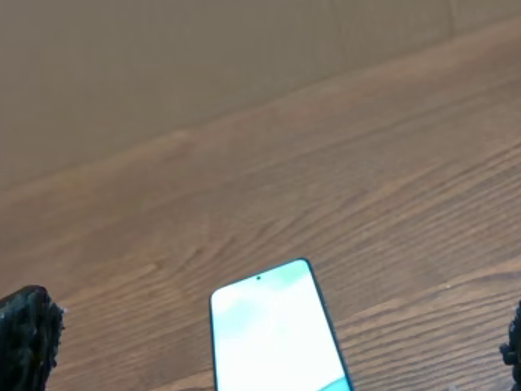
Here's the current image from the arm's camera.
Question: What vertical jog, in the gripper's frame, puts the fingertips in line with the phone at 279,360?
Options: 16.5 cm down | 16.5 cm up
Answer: 16.5 cm down

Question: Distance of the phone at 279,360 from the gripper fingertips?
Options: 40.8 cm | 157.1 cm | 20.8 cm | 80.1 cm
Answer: 20.8 cm

